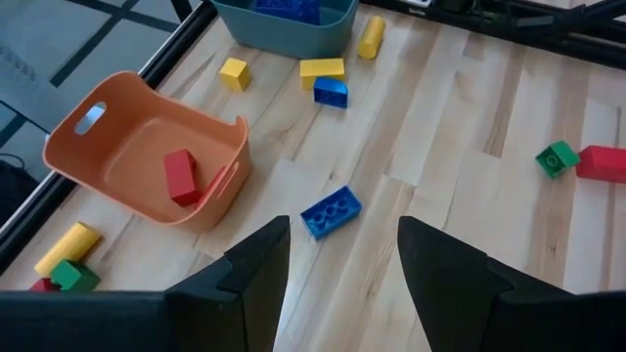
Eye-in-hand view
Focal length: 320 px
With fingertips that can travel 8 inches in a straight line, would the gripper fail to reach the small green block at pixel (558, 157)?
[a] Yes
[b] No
a
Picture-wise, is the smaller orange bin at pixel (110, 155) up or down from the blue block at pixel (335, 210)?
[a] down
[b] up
b
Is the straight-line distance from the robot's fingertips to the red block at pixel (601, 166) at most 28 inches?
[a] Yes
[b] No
a
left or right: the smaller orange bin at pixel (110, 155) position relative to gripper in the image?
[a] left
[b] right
a
